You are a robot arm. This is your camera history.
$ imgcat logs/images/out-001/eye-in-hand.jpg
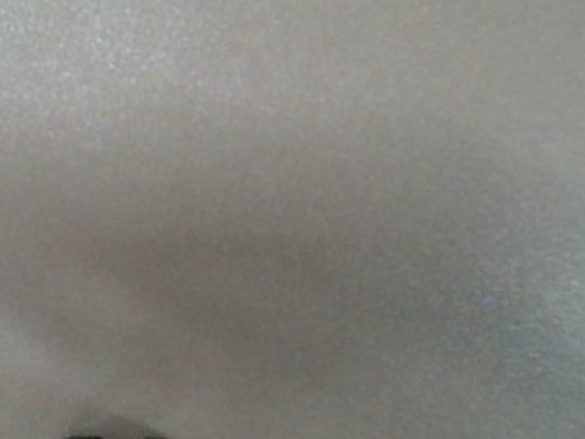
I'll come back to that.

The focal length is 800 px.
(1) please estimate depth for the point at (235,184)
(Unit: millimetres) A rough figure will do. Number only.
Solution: 151
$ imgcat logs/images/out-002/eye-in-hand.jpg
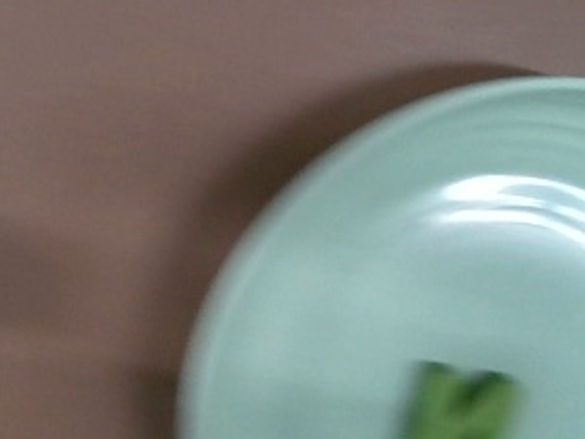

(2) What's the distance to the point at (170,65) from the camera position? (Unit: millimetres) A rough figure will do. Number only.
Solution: 228
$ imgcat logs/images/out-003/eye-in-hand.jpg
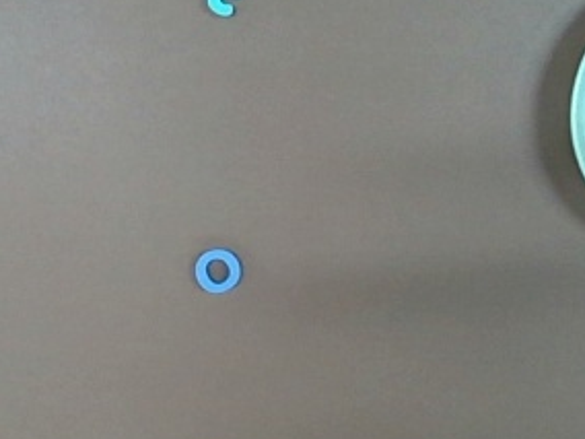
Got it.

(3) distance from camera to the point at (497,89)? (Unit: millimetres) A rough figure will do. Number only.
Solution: 594
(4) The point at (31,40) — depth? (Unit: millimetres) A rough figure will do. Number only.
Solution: 556
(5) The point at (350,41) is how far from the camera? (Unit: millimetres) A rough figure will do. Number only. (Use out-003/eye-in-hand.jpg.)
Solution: 579
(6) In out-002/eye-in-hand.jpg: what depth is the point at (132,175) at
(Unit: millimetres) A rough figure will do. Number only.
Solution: 233
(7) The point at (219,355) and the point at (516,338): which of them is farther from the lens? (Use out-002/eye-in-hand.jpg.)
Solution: point at (516,338)
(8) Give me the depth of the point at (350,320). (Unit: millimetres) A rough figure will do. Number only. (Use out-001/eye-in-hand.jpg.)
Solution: 157
